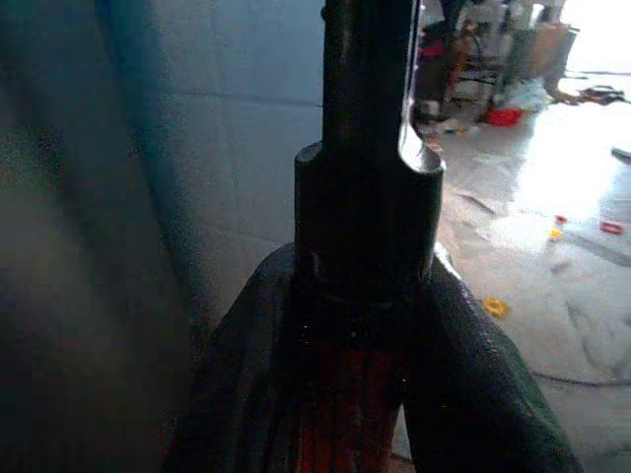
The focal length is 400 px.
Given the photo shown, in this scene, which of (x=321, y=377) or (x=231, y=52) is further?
(x=231, y=52)

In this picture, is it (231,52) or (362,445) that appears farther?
(231,52)

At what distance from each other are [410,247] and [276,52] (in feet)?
1.619

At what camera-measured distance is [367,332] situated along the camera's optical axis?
69 millimetres

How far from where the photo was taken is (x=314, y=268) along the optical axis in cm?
6.9

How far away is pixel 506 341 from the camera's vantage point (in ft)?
0.209

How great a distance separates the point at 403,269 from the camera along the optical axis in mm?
66

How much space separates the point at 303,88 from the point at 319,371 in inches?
18.91

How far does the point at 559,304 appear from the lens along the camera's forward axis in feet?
4.111

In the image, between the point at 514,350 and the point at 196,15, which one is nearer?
the point at 514,350

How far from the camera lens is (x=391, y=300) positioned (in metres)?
0.067

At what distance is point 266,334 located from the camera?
6.3cm

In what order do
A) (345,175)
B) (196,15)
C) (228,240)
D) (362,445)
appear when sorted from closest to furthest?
(345,175) < (362,445) < (196,15) < (228,240)

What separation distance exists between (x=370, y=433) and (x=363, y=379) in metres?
0.016

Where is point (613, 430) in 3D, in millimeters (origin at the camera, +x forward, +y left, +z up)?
(913, -673, -445)

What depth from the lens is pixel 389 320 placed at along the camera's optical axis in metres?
0.069

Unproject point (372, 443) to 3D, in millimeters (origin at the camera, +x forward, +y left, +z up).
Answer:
(84, -11, -44)

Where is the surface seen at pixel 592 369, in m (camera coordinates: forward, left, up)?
(1.046, -0.717, -0.352)

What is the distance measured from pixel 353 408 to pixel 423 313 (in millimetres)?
24

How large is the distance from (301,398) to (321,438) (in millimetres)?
17

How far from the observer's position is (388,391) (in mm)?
77

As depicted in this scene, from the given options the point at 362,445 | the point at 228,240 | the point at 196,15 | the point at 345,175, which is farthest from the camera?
the point at 228,240

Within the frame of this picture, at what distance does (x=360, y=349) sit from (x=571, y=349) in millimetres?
1277
